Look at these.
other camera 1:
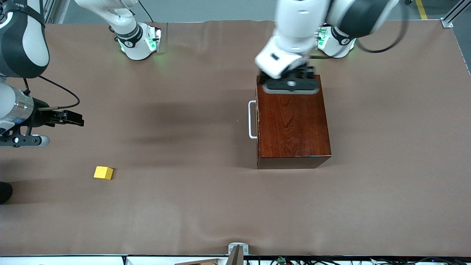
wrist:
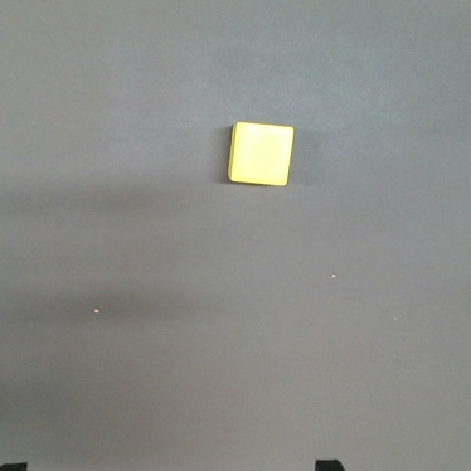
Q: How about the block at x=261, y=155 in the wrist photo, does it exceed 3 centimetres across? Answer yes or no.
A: Yes
